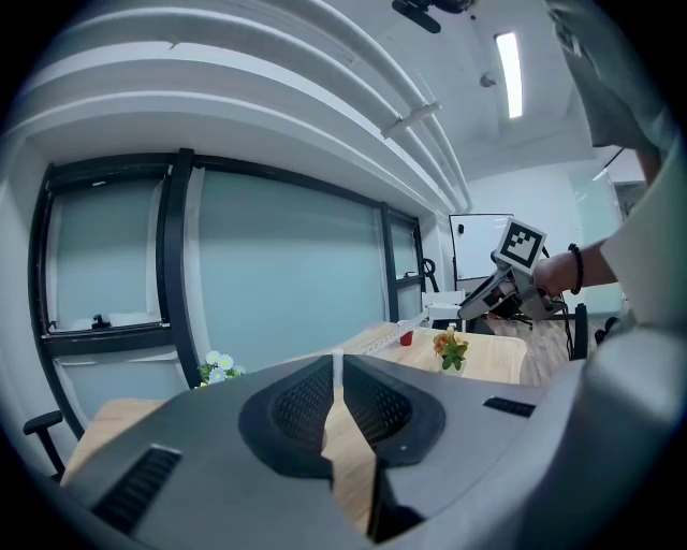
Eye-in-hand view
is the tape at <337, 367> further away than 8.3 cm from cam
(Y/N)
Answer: Y.
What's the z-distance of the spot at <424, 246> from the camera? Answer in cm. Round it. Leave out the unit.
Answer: 216
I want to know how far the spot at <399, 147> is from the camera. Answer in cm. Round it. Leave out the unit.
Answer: 108
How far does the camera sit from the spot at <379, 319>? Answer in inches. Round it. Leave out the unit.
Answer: 62
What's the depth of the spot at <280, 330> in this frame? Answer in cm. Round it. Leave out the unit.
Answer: 92
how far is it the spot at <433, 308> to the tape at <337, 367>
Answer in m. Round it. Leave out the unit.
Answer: 0.26
